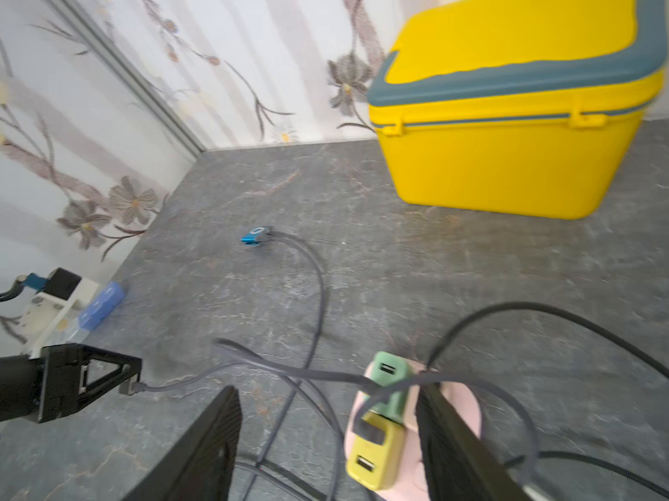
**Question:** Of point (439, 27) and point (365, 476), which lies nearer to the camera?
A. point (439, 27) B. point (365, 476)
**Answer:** B

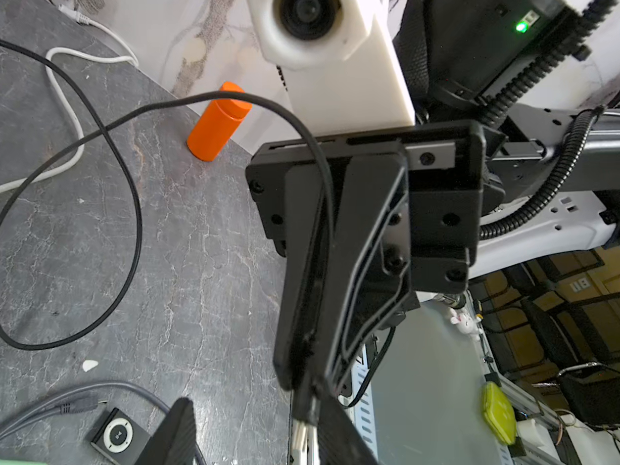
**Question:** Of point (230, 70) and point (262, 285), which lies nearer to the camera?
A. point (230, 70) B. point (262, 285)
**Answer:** B

